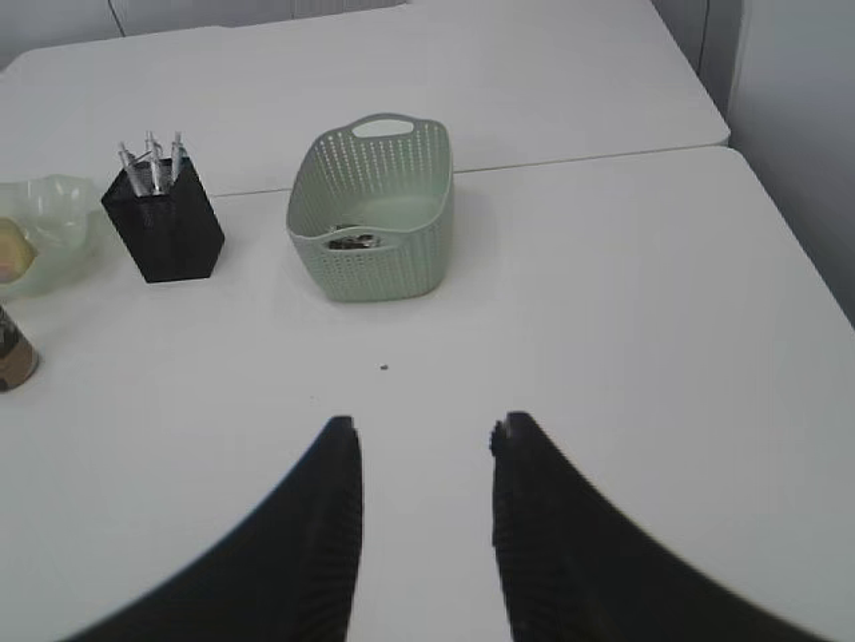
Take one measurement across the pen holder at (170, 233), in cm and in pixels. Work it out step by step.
Physical span ~ 9.2 cm
Edges: (125, 241), (209, 204)
Span in pixels = sqrt((209 - 125)**2 + (241 - 204)**2) = 92 px
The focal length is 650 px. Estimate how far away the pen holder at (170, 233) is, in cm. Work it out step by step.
Depth = focal length * physical span / span in pixels = 650 * 9.2 / 92 = 65.0 cm
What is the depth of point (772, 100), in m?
0.771
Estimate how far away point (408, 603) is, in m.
0.424
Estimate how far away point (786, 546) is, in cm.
41.9
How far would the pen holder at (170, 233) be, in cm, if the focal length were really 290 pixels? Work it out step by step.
Depth = focal length * physical span / span in pixels = 290 * 9.2 / 92 = 29.0 cm
